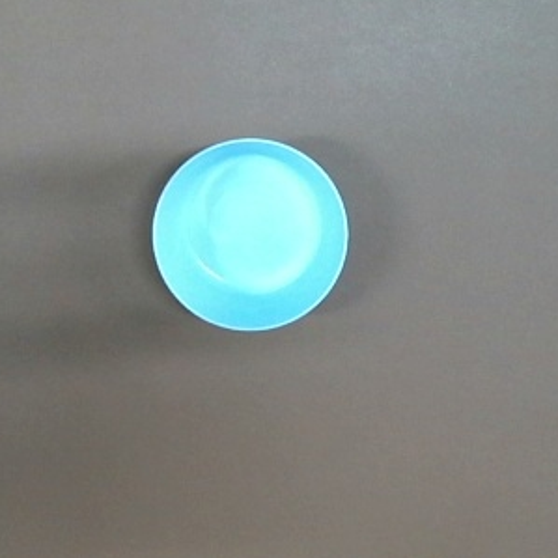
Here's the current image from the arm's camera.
the blue bowl at pixel (252, 234) width ... 0.125 metres
